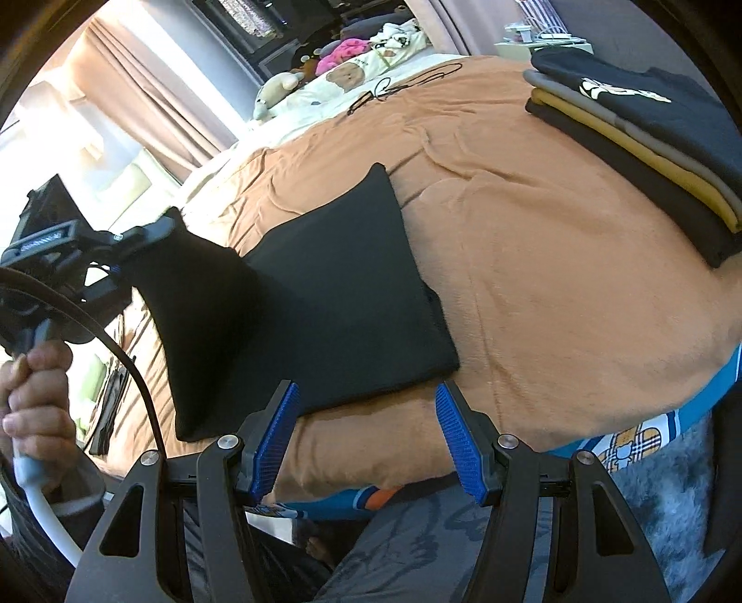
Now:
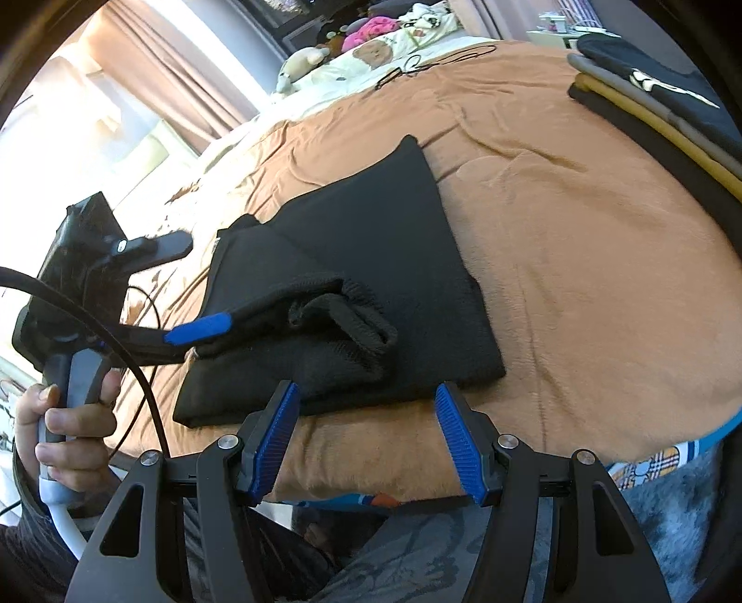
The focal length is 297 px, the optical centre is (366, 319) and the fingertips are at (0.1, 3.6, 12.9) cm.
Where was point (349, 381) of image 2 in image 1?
[333, 382]
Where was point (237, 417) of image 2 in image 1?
[234, 425]
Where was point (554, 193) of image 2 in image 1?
[509, 208]
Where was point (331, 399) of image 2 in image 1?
[318, 400]
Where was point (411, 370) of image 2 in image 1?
[384, 369]
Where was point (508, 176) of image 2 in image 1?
[466, 197]
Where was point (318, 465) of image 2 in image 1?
[310, 461]
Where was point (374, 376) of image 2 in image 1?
[354, 377]
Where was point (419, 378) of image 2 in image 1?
[390, 375]
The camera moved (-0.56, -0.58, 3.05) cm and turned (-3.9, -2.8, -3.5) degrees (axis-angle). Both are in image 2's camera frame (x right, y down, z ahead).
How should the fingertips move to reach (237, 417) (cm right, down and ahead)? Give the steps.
Match in image 1: (234, 425)
Lens distortion: too large to triangulate
Estimated depth ≈ 20.7 cm
Right of the camera ≈ -10.0 cm
Down from the camera ≈ 7.6 cm
Offset = (right, down, depth) − fingertips = (-10.0, 7.6, 20.7) − (0.1, 3.6, 12.9) = (-10.1, 4.0, 7.8) cm
Between the fingers? no
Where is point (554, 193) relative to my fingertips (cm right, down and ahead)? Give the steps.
Match in image 1: (509, 208)
Lens distortion: too large to triangulate
Estimated depth ≈ 16.9 cm
Right of the camera ≈ 13.7 cm
Down from the camera ≈ -9.2 cm
Offset = (right, down, depth) − fingertips = (13.7, -9.2, 16.9) − (0.1, 3.6, 12.9) = (13.6, -12.8, 4.0) cm
Between the fingers? no
